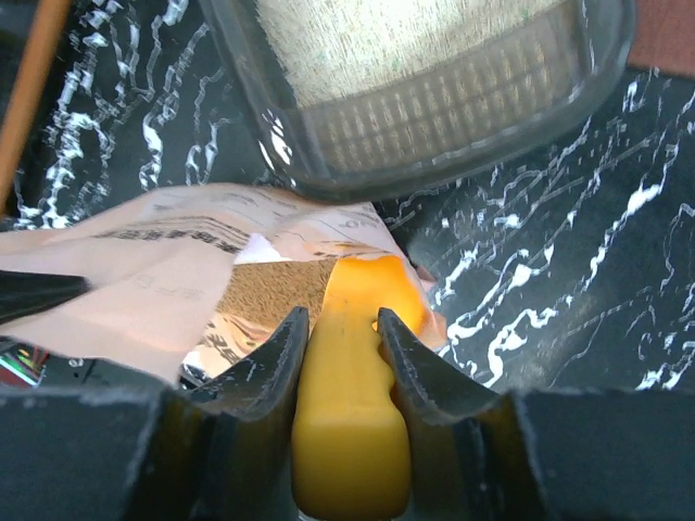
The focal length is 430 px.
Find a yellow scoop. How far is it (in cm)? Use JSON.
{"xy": [351, 450], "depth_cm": 8.0}
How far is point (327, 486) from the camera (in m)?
0.079
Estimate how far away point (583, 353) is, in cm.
37.5
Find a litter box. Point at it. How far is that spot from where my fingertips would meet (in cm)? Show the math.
Where the fingertips would meet: at (346, 320), depth ≈ 14.9 cm
Litter box: at (457, 111), depth ≈ 27.8 cm
Ahead = object depth - fingertip depth = 27.8 - 14.9 = 12.9 cm
Right of the fingertips ≈ 7.1 cm
Down from the fingertips ≈ -12.0 cm
Total distance = √(ahead² + right² + down²) = √(12.9² + 7.1² + (-12.0)²) = 19.0 cm
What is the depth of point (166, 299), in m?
0.170
